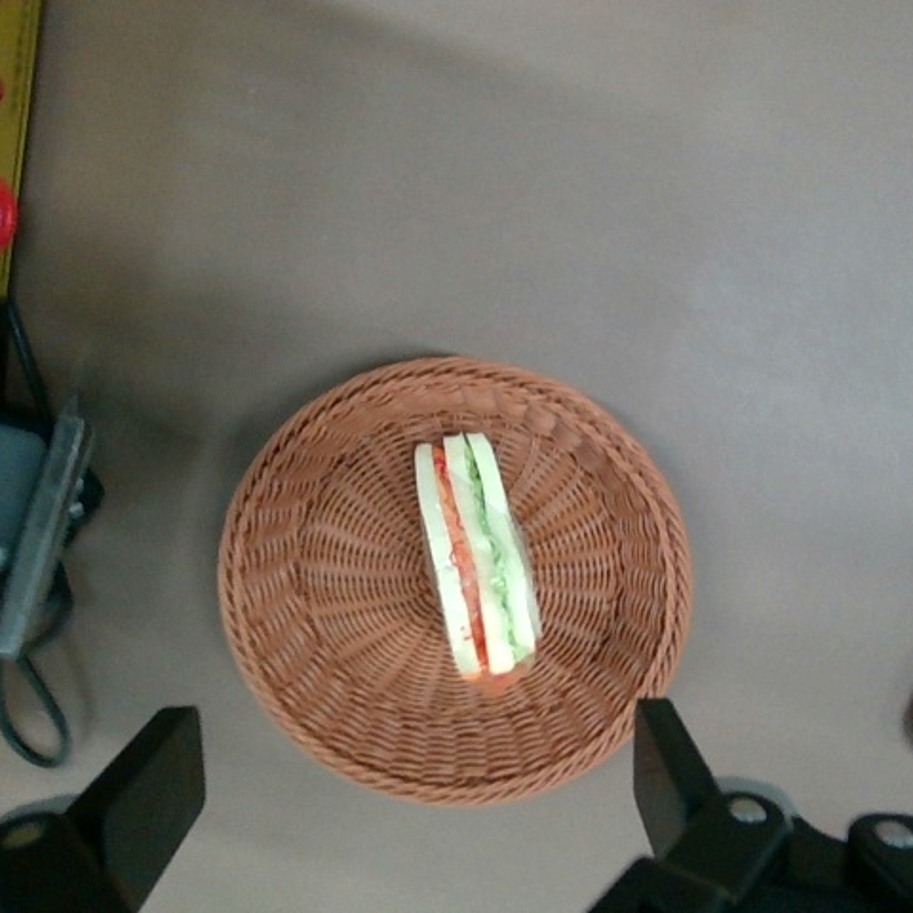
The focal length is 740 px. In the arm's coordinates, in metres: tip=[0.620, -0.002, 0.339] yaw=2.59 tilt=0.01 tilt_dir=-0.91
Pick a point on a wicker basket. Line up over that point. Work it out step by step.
Wicker basket: at (316, 609)
Where the gripper would land: (501, 479)
Error right in the picture ~ -0.128 m
Error up in the picture ~ -0.097 m
Picture right, in the arm's axes = (cos(yaw), sin(yaw)) = (cos(2.59), sin(2.59)) = (-0.852, 0.524)
Picture up, in the arm's axes = (-sin(yaw), cos(yaw)) = (-0.524, -0.852)
Move = error right * picture right + error up * picture up = -0.128 * (-0.852, 0.524) + (-0.097) * (-0.524, -0.852) = (0.160, 0.016) m
New position = tip + move = (0.620, -0.002) + (0.160, 0.016) = (0.780, 0.014) m
Length of the move = sqrt(0.160**2 + 0.016**2) = 0.161 m
Lined up already (within 0.02 m)? 0.161 >= 0.02, so no
